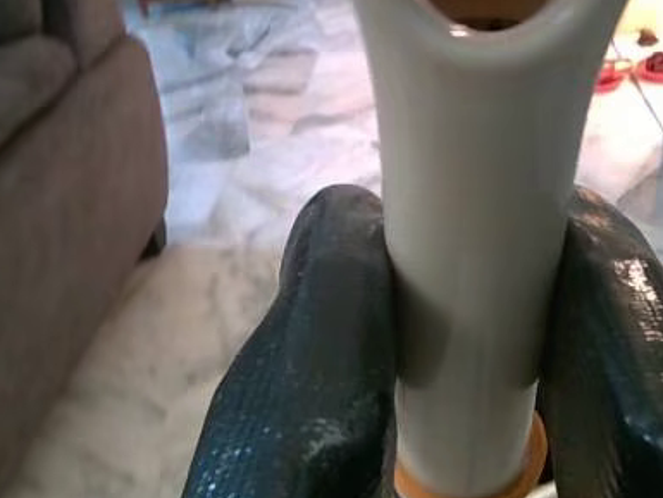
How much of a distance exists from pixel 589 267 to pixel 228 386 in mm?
41

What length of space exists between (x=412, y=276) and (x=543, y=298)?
1.6 cm

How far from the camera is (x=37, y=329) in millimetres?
953

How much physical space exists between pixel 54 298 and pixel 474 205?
3.250ft

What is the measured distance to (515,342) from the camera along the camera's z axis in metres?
0.08

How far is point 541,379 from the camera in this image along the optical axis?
9.0 cm

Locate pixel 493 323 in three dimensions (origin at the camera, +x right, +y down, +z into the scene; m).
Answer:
(0.018, 0.008, 0.079)

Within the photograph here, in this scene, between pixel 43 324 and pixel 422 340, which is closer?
pixel 422 340

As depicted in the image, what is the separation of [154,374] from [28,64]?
1.657ft

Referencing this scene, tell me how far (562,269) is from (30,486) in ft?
3.60

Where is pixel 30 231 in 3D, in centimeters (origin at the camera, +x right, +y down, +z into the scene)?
(-37.3, -2.4, 92.9)

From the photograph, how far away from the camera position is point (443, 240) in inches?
2.84

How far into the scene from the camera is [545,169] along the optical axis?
0.07 meters

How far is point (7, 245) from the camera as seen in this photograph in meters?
0.90

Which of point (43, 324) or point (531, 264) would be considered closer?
point (531, 264)

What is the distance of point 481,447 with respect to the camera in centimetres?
9.8

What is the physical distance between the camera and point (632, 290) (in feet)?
0.24

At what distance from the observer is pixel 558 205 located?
0.07 metres

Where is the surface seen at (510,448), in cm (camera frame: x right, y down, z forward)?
(2.5, 2.8, 10.0)
